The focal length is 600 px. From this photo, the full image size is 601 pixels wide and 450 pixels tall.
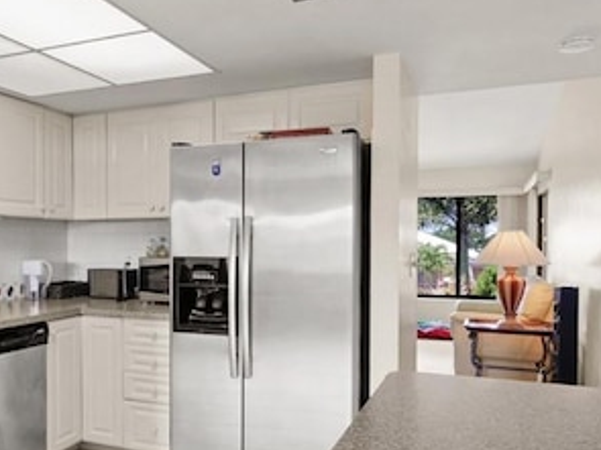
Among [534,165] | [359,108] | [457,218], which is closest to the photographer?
[359,108]

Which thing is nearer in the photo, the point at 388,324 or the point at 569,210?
the point at 388,324

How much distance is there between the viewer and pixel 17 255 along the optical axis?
376 cm

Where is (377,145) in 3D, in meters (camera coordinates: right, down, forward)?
(0.36, -0.38, 3.03)

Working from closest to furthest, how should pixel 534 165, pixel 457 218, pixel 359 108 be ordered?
pixel 359 108, pixel 534 165, pixel 457 218

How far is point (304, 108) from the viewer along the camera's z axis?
3.46m

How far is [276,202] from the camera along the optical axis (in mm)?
2904

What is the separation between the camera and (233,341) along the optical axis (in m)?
2.90

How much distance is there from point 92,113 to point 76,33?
1479 millimetres

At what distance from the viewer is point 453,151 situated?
301 inches

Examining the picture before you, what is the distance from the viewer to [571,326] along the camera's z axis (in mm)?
4714

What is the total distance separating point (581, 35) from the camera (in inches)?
111

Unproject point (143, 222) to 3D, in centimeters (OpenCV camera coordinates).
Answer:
(-110, -1, 406)

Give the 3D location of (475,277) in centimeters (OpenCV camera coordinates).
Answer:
(274, 87, 1013)

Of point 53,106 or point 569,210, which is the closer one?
point 53,106

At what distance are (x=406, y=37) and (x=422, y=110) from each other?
2.61m

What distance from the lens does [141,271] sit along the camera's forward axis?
381 cm

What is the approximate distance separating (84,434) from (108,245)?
4.31 feet

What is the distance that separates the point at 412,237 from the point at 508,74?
100cm

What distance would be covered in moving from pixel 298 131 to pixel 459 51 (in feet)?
2.77

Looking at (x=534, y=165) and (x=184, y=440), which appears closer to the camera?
(x=184, y=440)

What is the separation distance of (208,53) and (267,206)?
0.78 metres

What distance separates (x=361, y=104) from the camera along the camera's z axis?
336 cm
